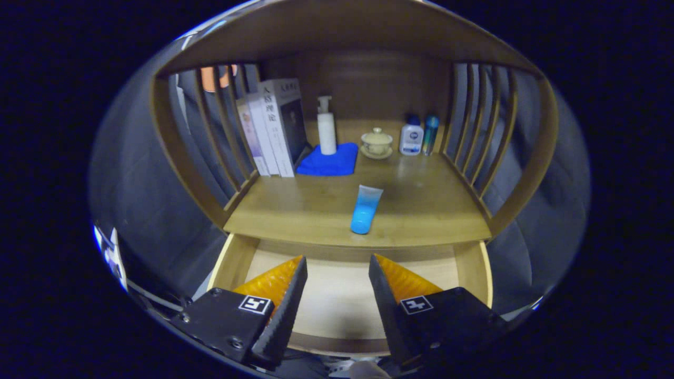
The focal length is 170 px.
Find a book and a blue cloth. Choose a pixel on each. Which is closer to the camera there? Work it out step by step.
Book: pixel (279, 90), depth ≈ 25.8 cm
Blue cloth: pixel (335, 165), depth ≈ 39.8 cm
Depths: 25.8 < 39.8
Closer to the camera: book
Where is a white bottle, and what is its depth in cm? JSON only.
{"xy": [413, 130], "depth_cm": 38.5}
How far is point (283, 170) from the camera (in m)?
0.383
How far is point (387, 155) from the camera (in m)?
0.418
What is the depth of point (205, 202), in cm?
22.7
